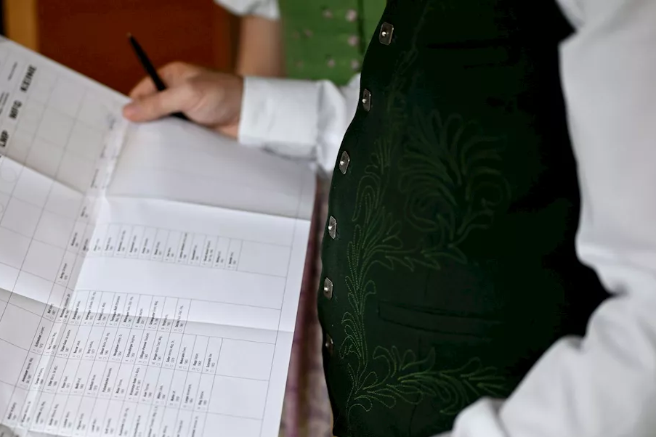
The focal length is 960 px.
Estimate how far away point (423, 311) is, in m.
0.813
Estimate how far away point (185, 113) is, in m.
1.051
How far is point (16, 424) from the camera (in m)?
0.844
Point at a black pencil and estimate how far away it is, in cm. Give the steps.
Position in the image: (151, 71)
Edge pixels: (128, 33), (186, 121)
Size in the image = √((186 - 128)² + (121 - 33)²) = 105 px
Actual size ≈ 11.5 cm
Depth = focal length × actual size / size in the image = 960 × 11.5 / 105 = 105.1 cm
